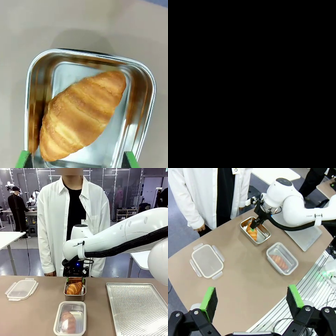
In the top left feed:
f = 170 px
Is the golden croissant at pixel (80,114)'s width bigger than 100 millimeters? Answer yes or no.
no
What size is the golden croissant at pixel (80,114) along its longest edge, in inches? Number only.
4.4
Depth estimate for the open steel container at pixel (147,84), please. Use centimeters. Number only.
16.0
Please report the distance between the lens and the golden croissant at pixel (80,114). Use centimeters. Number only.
17.6
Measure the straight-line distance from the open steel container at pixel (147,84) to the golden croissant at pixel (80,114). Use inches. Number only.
3.0
